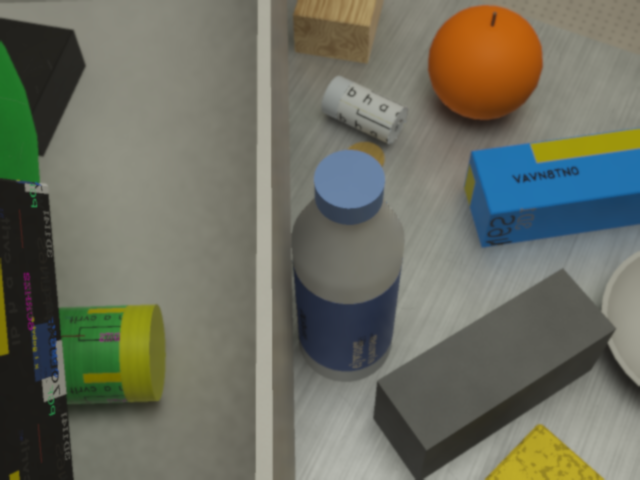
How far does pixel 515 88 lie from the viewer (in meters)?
0.56

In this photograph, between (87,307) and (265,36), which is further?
(87,307)

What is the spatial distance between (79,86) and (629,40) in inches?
43.32

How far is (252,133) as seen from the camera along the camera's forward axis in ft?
1.98

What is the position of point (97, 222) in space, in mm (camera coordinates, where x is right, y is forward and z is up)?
(-136, 568, 11)

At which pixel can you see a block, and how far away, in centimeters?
(490, 373), 46.0 centimeters

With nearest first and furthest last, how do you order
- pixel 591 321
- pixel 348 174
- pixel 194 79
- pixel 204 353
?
pixel 348 174 → pixel 591 321 → pixel 204 353 → pixel 194 79

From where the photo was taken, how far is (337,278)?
41.8cm

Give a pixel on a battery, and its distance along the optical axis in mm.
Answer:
(364, 109), 585 mm

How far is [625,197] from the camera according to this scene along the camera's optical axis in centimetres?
53.4

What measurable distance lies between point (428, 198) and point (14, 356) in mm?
388

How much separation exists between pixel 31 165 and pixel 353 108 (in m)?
0.24

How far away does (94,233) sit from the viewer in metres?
0.56

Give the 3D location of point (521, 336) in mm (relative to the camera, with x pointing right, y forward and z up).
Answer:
(102, 470, -49)

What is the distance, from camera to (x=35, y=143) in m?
0.41

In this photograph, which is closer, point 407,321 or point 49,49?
point 407,321

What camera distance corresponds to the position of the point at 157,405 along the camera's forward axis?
507mm

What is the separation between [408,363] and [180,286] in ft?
0.51

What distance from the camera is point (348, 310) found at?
1.443 feet
